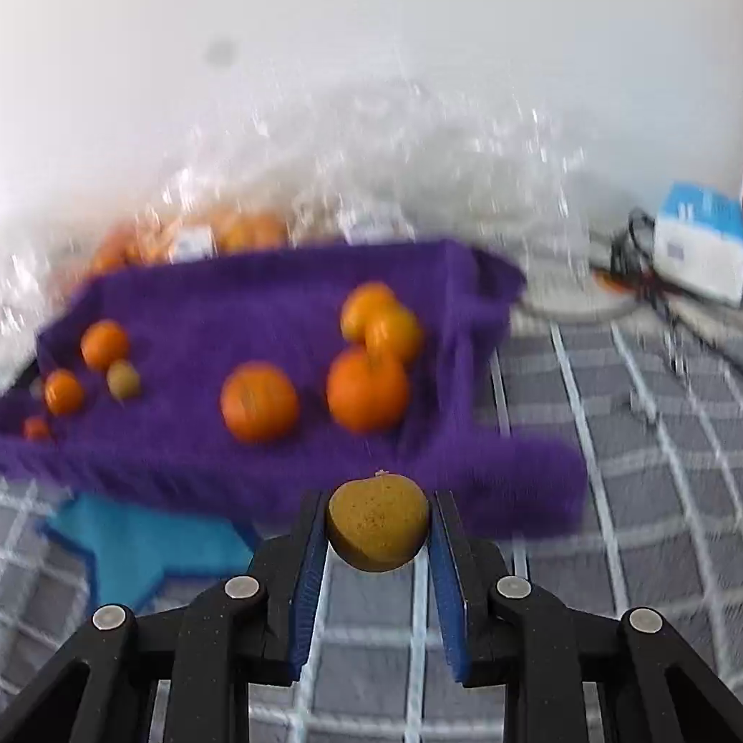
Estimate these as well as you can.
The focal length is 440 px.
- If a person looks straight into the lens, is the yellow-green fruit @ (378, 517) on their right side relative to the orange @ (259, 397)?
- no
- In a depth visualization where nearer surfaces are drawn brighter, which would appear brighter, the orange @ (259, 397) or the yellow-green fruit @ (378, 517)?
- the yellow-green fruit
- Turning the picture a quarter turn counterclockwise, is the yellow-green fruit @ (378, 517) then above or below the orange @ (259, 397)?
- above
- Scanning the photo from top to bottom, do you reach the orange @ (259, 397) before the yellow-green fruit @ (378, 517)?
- yes
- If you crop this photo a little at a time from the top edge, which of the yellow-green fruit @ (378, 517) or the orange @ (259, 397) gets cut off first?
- the orange
